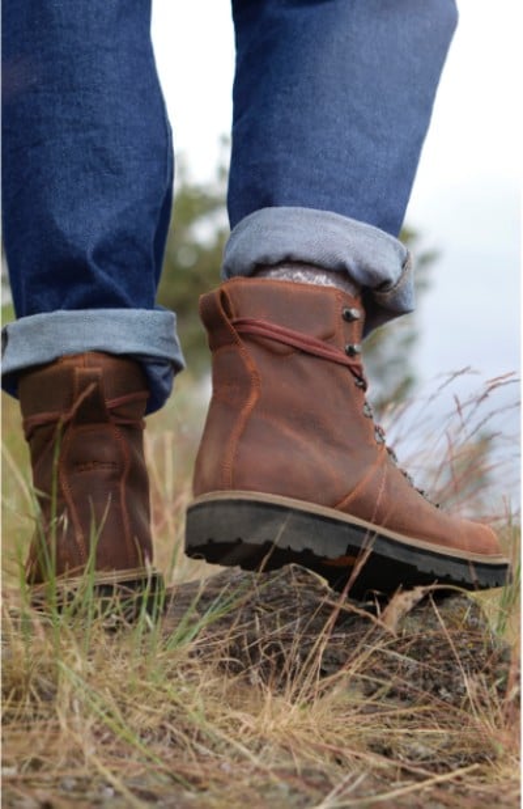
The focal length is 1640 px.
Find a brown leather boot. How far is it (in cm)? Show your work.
Position in the image: (314, 454)
Edges: (207, 295), (400, 585)
Size in the image = sqrt((400 - 207)**2 + (585 - 295)**2) = 348 px
Physical size ~ 30.5 cm
Depth = focal length * physical size / size in the image = 1640 * 30.5 / 348 = 143.7 cm
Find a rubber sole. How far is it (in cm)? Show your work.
Position in the image: (327, 545)
Edges: (188, 519), (507, 579)
Size in the image = sqrt((507 - 188)**2 + (579 - 519)**2) = 325 px
Physical size ~ 27.7 cm
Depth = focal length * physical size / size in the image = 1640 * 27.7 / 325 = 139.8 cm
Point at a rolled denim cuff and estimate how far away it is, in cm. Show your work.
Position in the image: (328, 254)
Edges: (236, 227), (412, 280)
Size in the image = sqrt((412 - 236)**2 + (280 - 227)**2) = 184 px
Physical size ~ 16.0 cm
Depth = focal length * physical size / size in the image = 1640 * 16.0 / 184 = 142.6 cm
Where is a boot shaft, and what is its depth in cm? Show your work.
Position in the image: (86, 462)
Edges: (84, 355), (97, 570)
Size in the image = sqrt((97 - 84)**2 + (570 - 355)**2) = 215 px
Physical size ~ 19.9 cm
Depth = focal length * physical size / size in the image = 1640 * 19.9 / 215 = 151.8 cm
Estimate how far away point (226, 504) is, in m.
1.391
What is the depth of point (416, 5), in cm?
146.4
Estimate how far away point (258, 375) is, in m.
1.436
